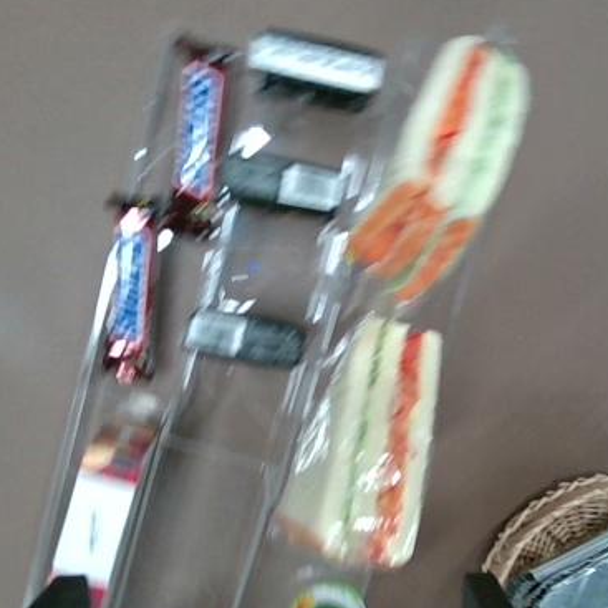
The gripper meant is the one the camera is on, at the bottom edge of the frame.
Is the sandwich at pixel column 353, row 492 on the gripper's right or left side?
Right, that's it.
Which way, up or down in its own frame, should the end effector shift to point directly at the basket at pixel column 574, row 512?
To aim directly at the basket at pixel column 574, row 512, the end effector must shift, in its own frame, down.
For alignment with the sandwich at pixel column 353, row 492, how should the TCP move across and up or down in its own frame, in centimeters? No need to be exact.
The gripper should go 2 centimetres right and 3 centimetres down.
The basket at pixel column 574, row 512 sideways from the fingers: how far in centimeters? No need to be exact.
Maybe 21 centimetres right.
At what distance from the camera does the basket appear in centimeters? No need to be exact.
52 centimetres.
